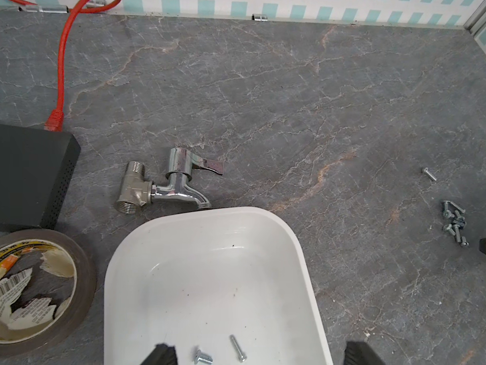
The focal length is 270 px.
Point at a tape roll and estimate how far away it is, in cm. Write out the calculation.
Location: (6, 321)
Edge pixels: (5, 236), (38, 347)
Span in pixels = sqrt((38 - 5)^2 + (347 - 236)^2) = 116 px
Real span: about 9.7 cm
Depth = focal length * real span / span in pixels = 270 * 9.7 / 116 = 22.6 cm
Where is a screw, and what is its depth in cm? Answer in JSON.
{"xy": [241, 354], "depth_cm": 25.3}
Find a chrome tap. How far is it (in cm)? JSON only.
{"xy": [139, 192], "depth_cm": 28.0}
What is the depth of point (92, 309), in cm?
24.9
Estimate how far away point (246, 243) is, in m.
0.290
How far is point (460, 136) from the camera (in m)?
0.466
